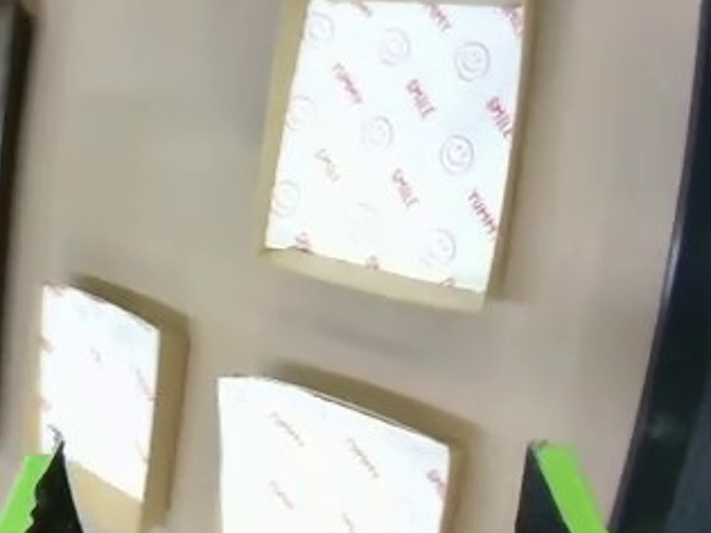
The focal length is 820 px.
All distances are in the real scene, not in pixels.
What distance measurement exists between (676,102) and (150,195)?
321mm

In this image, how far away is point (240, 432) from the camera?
0.42 m

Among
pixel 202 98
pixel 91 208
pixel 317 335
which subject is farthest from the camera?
pixel 91 208

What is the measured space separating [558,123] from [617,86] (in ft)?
0.10

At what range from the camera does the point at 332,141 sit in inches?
16.45

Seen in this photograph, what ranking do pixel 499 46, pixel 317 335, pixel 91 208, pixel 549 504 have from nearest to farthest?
pixel 549 504, pixel 499 46, pixel 317 335, pixel 91 208

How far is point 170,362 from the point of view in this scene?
0.48 meters

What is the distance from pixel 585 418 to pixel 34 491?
0.28 meters

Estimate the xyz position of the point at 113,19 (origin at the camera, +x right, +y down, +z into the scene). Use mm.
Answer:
(-162, -168, 520)

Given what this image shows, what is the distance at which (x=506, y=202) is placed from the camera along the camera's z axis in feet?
1.18

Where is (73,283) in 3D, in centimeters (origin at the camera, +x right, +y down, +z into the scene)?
(-19.8, 1.3, 55.1)

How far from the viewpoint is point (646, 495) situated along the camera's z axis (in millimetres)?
313

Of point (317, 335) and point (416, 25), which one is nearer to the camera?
point (416, 25)

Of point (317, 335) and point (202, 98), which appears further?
point (202, 98)

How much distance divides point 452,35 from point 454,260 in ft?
0.35

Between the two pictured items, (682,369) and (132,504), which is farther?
(132,504)

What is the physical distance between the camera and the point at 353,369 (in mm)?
417

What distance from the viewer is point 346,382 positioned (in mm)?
420

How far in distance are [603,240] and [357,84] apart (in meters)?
0.15

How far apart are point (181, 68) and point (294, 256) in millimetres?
149

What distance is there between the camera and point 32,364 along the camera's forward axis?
58.6cm

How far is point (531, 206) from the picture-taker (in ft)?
1.18

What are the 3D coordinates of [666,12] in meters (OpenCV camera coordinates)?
(0.133, -0.105, 0.317)
